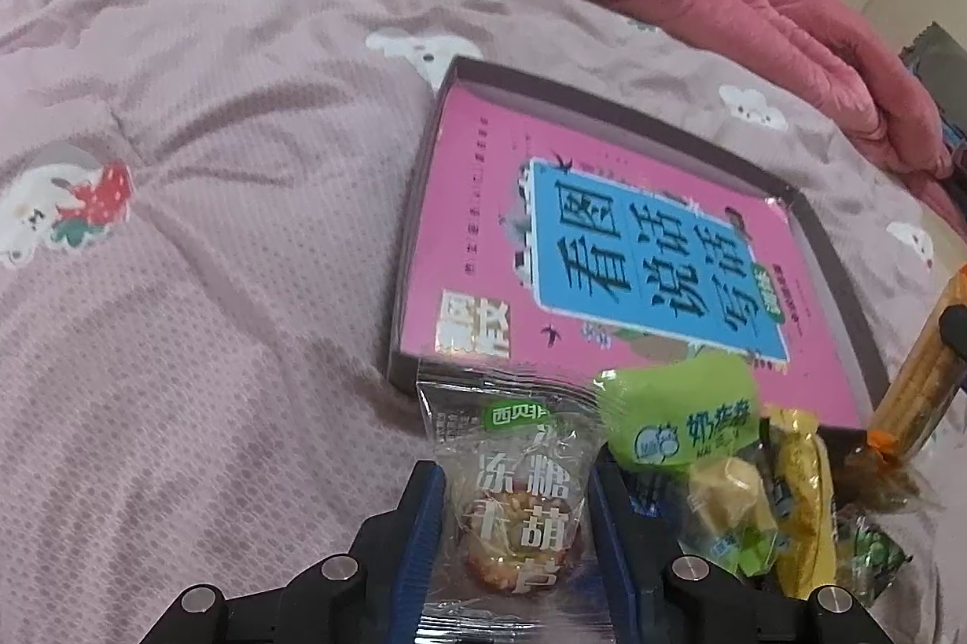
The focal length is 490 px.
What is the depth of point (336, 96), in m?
0.240
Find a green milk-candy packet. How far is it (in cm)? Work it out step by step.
Location: (668, 417)
Edges: (671, 364), (689, 463)
Apparent span = √((689 − 671)² + (463 − 364)²) = 101 px
Actual span ≈ 3.7 cm
Depth = focal length × actual span / apparent span = 490 × 3.7 / 101 = 18.0 cm
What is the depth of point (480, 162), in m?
0.256
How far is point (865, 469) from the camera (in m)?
0.196
